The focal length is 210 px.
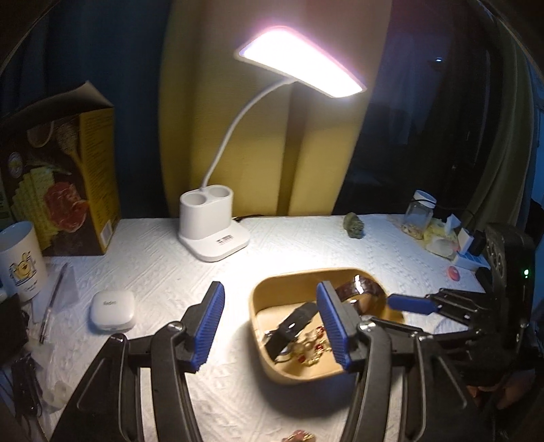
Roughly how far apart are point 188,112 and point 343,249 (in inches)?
14.14

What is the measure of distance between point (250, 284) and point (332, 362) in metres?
0.146

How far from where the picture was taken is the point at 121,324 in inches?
6.42

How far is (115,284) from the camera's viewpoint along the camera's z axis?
0.708 feet

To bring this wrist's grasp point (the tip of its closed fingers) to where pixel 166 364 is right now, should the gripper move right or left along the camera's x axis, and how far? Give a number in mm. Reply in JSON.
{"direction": "left", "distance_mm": 34}

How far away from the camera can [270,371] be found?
0.145m

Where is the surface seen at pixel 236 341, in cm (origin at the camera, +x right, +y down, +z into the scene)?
(-3.5, 11.7, 20.0)

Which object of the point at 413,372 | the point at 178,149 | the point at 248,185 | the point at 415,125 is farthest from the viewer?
the point at 415,125

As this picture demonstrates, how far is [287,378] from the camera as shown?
133 millimetres

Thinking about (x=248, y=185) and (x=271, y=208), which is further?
(x=271, y=208)

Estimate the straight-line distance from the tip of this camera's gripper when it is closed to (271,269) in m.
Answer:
0.174

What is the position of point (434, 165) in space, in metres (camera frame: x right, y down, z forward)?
(0.597, -0.243, 0.554)

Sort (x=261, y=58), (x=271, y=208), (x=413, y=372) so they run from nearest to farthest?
(x=413, y=372), (x=261, y=58), (x=271, y=208)

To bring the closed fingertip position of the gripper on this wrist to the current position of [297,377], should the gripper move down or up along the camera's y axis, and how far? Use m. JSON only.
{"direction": "down", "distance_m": 0.074}

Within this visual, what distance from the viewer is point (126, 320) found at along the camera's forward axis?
168 mm

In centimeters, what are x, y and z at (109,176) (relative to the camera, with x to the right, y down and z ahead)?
(-26.4, -9.2, 26.3)

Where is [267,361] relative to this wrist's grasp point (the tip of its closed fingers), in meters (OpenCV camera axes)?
(-0.001, 0.064, 0.007)

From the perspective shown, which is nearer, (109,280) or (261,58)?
(261,58)

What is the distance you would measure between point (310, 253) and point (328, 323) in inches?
10.24

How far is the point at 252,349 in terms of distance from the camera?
7.69 inches

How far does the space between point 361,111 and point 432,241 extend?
349 millimetres

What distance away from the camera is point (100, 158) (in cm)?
21.5

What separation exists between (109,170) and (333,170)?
16.01 inches

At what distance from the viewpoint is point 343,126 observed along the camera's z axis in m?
0.321

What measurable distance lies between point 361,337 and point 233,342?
0.545 ft

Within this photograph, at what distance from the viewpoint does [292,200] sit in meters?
0.432

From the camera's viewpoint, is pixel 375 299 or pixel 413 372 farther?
pixel 375 299
